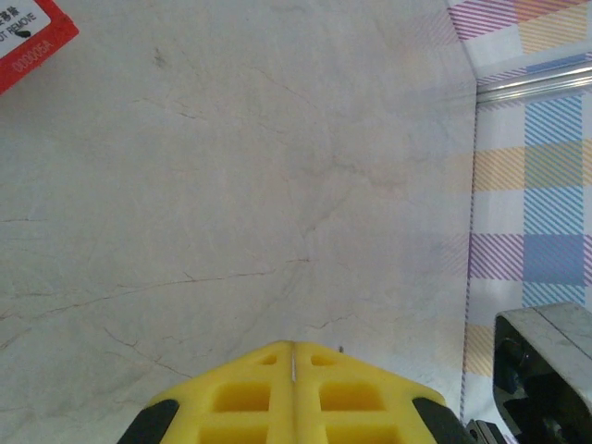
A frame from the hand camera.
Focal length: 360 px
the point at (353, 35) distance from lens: 30.9 centimeters
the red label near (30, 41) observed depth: 10.8 centimeters
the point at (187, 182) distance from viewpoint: 17.6 centimeters
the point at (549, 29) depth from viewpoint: 58.4 centimeters
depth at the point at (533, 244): 65.5 centimeters
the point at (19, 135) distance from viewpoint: 12.3 centimeters
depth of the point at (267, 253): 22.1 centimeters
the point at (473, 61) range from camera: 67.4 centimeters
